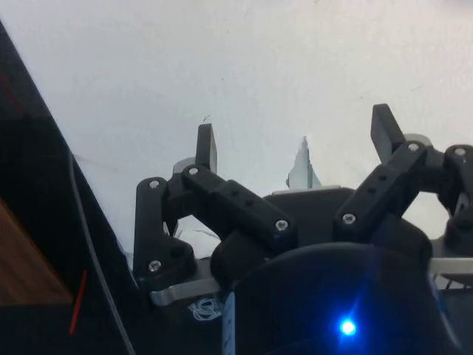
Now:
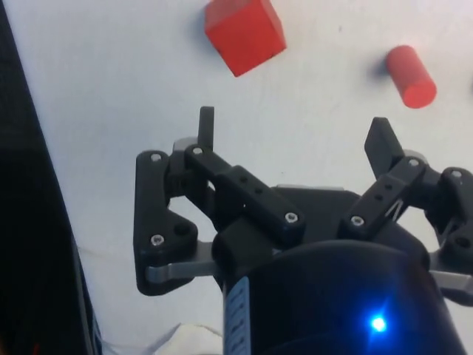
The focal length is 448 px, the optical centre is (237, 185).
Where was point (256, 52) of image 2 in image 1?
out of view
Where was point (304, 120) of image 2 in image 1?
[225, 25]
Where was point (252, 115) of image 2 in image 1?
[181, 27]
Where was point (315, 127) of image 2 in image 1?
[236, 30]
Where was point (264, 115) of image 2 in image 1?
[190, 25]
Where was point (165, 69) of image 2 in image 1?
out of view
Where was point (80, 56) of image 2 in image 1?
out of view
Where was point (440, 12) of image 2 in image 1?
out of view
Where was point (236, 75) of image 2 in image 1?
out of view
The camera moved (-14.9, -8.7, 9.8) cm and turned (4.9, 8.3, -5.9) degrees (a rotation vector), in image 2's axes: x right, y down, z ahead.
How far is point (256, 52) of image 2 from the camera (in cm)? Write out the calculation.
In image 1: out of view, so can't triangulate
Depth by eye: about 36.5 cm
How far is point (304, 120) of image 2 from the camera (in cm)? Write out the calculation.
In image 1: (225, 25)
Lens distortion: small
Corrected for the turn = (225, 25) rotated by (-4.9, -8.3, 5.9) degrees = (175, 62)
Parallax in x = 175 - 304 = -129 px
Pixels from centre = 175 - 237 = -62 px
Depth = (focal length * move right - pixels from centre * move ahead) / parallax = (448 * (-14.9) - (-62) * 9.8) / (-129) = (-6675.2 - (-607.6)) / (-129) = -6067.6 / (-129) = 47.0 cm
